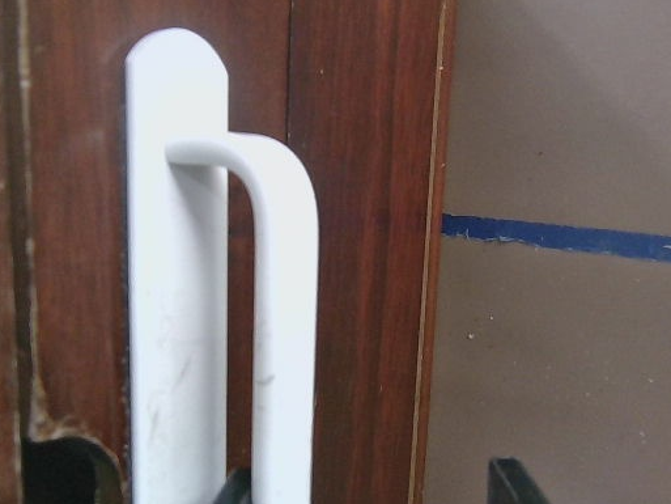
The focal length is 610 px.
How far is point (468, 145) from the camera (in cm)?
26.3
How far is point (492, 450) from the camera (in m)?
0.270
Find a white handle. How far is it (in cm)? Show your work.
Pixel: (175, 71)
Opposite edges: (131, 306), (315, 304)
Size in pixels = sqrt((315 - 131)^2 + (306 - 304)^2) = 184 px
Real size: about 3.9 cm
Distance = focal length * real size / size in pixels = 610 * 3.9 / 184 = 12.9 cm
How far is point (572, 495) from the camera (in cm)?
25.2
